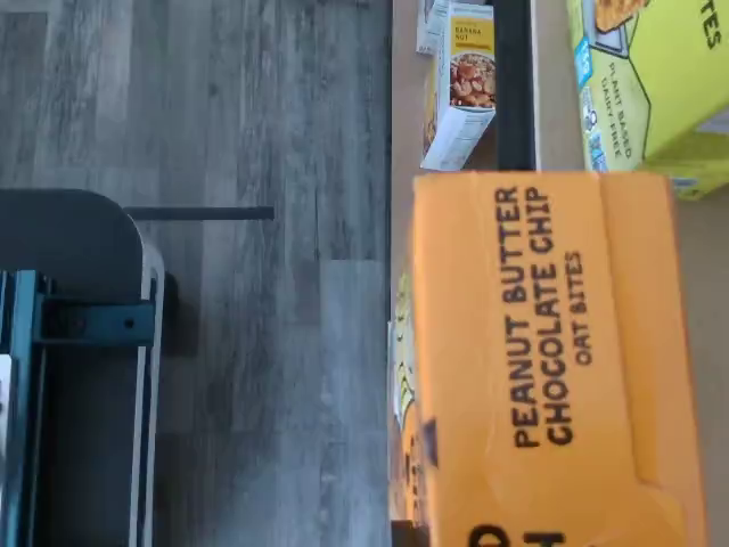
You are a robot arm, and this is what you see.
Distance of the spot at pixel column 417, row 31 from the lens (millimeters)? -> 1005 millimeters
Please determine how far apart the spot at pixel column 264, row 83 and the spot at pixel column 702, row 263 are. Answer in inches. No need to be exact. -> 35 inches
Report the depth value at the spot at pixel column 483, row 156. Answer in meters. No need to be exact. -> 0.98 meters
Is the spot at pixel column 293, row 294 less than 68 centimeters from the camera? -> No
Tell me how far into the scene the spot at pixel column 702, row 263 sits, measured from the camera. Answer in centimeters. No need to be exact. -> 29 centimeters
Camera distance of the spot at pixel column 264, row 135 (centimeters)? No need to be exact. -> 106 centimeters
